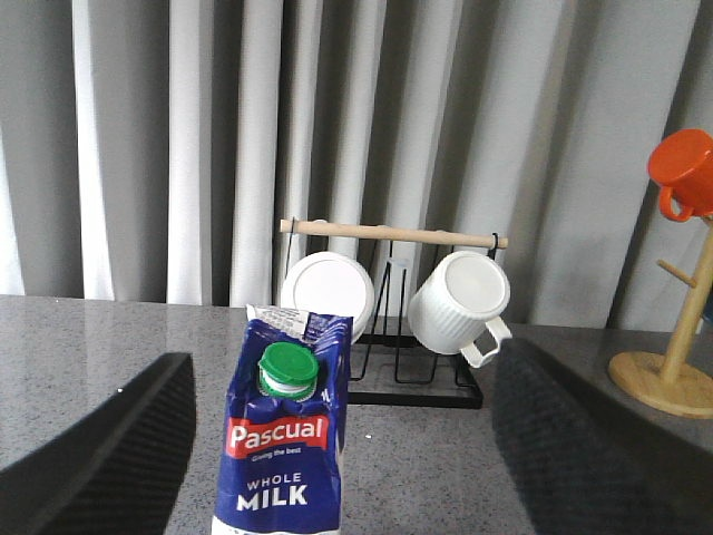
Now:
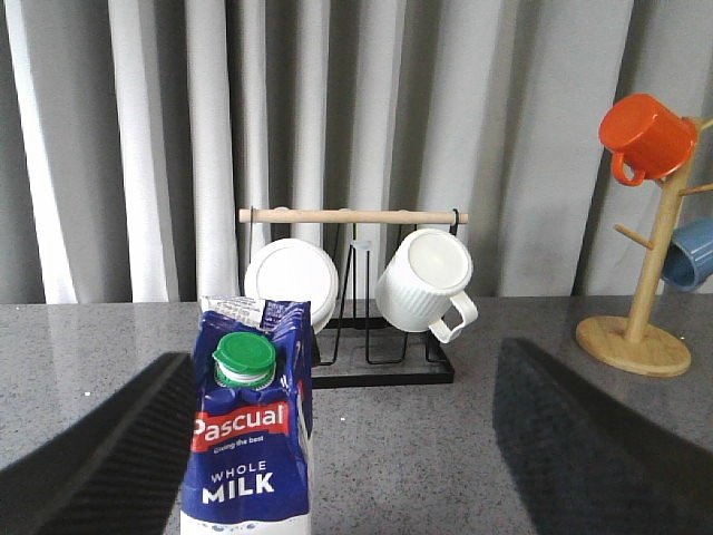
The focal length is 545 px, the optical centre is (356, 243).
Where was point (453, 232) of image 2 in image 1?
[492, 256]
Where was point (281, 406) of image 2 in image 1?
[320, 419]
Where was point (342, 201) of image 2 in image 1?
[380, 217]
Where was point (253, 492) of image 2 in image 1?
[286, 502]
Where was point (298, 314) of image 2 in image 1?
[340, 329]
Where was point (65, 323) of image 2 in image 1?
[101, 319]
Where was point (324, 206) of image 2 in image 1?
[361, 222]
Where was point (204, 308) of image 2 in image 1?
[250, 315]
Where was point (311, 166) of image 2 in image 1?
[351, 181]
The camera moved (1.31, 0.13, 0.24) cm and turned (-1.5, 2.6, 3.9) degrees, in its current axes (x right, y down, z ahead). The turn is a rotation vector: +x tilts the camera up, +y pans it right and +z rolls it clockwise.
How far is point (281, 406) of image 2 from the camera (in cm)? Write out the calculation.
Match in image 1: (320, 419)
Lens distortion: small
Without the rotation = (320, 419) rotated by (1.5, -2.6, -3.9) degrees = (307, 407)
Shift in x = 307 - 281 = 26 px
Pixels from centre = 307 - 356 = -49 px
Depth = (focal length · move right - pixels from centre · move ahead) / shift = (545 · 1.31 - (-49) · 0.24) / 26 = (713.95 - (-11.76)) / 26 = 725.71 / 26 = 27.9 cm
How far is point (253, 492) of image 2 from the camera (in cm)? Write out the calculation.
Match in image 1: (286, 502)
Lens distortion: small
Without the rotation = (286, 502) rotated by (1.5, -2.6, -3.9) degrees = (279, 491)
Shift in x = 279 - 253 = 26 px
Pixels from centre = 279 - 356 = -77 px
Depth = (focal length · move right - pixels from centre · move ahead) / shift = (545 · 1.31 - (-77) · 0.24) / 26 = (713.95 - (-18.48)) / 26 = 732.43 / 26 = 28.2 cm
